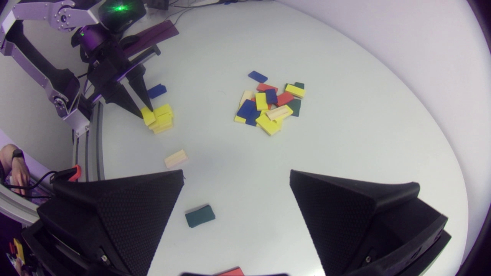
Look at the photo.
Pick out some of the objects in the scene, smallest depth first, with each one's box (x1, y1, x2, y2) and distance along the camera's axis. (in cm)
1. dark green block: [185, 205, 215, 228]; 23.1 cm
2. blue block: [246, 110, 261, 127]; 32.2 cm
3. blue block: [236, 99, 257, 119]; 33.5 cm
4. dark green block: [286, 99, 301, 117]; 33.6 cm
5. blue block: [265, 89, 278, 104]; 33.9 cm
6. red block: [276, 92, 294, 107]; 34.2 cm
7. blue block: [147, 84, 167, 99]; 38.3 cm
8. blue block: [248, 71, 268, 83]; 39.4 cm

